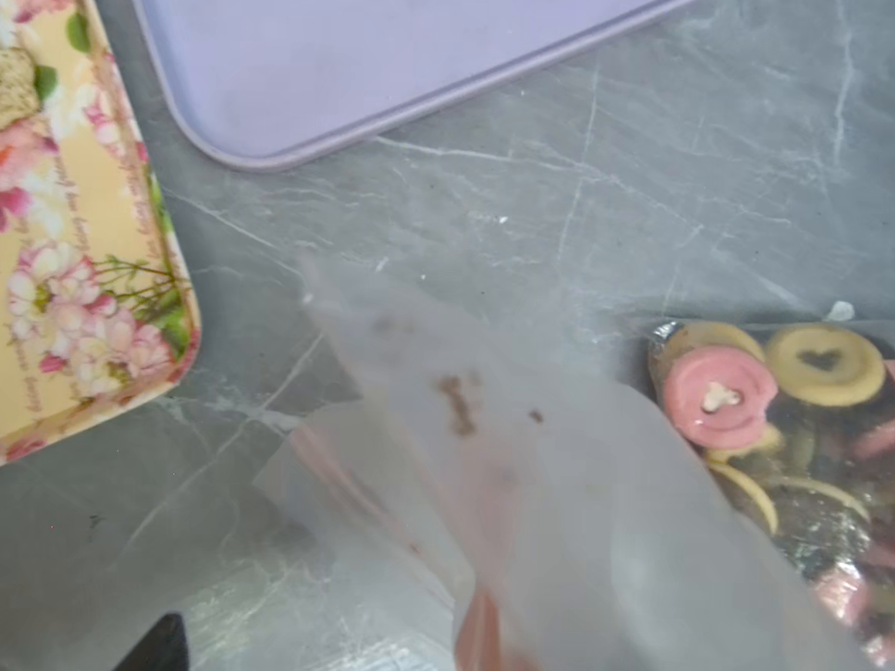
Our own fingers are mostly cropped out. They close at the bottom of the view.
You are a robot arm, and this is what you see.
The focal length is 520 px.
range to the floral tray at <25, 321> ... 18.9 centimeters.
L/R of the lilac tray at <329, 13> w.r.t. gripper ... Left.
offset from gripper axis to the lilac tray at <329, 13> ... 1.6 centimeters left; 10.5 centimeters up.
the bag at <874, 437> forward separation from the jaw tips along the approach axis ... 6.4 centimeters.
